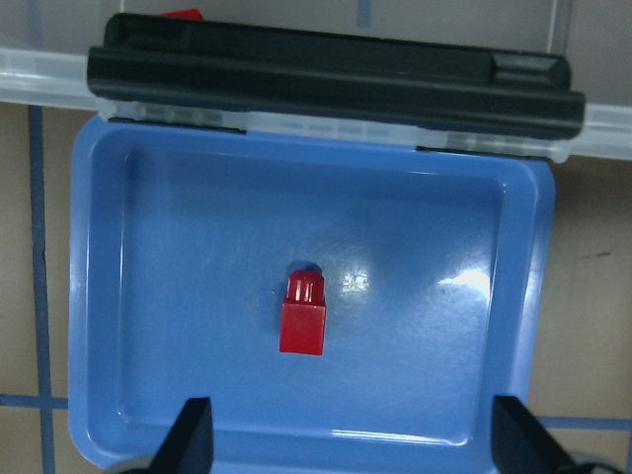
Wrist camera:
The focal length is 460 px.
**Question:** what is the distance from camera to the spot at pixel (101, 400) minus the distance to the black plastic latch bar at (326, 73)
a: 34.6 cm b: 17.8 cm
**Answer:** b: 17.8 cm

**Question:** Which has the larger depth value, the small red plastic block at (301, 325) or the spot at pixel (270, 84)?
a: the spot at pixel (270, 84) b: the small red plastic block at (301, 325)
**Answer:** b: the small red plastic block at (301, 325)

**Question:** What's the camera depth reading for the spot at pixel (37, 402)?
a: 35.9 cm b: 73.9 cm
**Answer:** a: 35.9 cm

